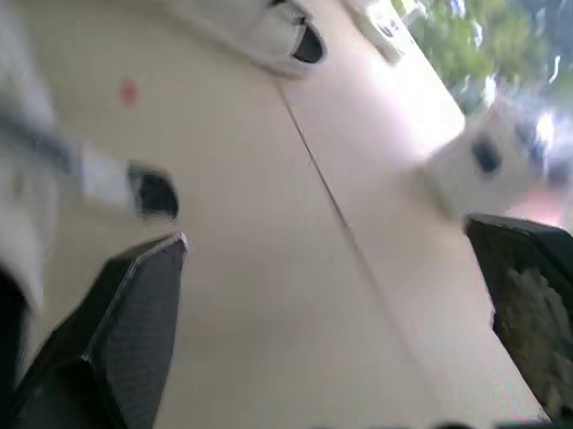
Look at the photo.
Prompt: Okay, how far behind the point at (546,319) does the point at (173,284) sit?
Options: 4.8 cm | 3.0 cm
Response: 3.0 cm

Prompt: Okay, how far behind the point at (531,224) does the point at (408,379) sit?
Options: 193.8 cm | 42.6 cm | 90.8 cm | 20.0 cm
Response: 20.0 cm

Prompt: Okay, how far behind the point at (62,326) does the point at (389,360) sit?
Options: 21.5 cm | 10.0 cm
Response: 21.5 cm

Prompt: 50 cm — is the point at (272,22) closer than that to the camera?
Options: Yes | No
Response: Yes

